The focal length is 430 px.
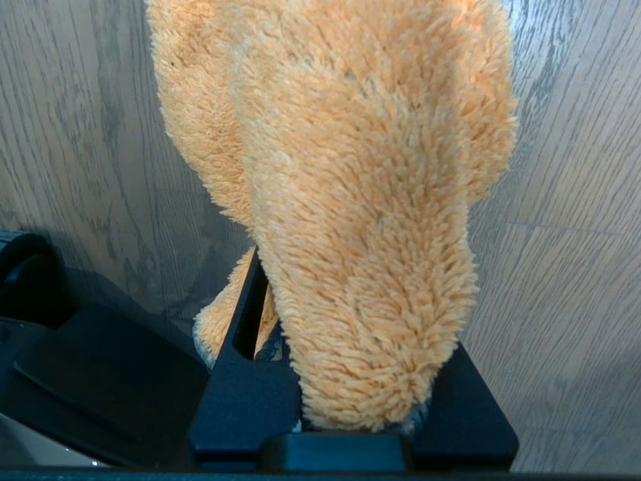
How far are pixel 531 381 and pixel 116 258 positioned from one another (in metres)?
0.538

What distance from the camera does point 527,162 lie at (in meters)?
0.417

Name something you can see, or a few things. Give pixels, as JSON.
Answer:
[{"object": "cloth", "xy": [358, 200]}]

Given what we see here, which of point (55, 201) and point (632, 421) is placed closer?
point (55, 201)

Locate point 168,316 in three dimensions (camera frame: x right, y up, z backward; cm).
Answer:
(-19.2, -9.5, -52.5)

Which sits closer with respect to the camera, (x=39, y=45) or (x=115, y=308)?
(x=39, y=45)

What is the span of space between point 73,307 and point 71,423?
22.8cm

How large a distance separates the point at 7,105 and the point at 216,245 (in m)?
0.255

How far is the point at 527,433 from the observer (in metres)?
0.605

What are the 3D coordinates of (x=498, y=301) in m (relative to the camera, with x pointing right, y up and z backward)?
(0.199, -0.069, -0.494)

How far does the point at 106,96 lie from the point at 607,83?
45.9 centimetres

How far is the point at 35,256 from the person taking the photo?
0.450 meters

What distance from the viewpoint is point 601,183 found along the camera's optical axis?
429 millimetres

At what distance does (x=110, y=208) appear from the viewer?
459mm

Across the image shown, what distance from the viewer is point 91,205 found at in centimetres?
45.8

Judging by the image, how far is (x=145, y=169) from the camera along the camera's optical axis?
438 millimetres

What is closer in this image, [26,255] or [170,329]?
[26,255]

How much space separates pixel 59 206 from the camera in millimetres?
460
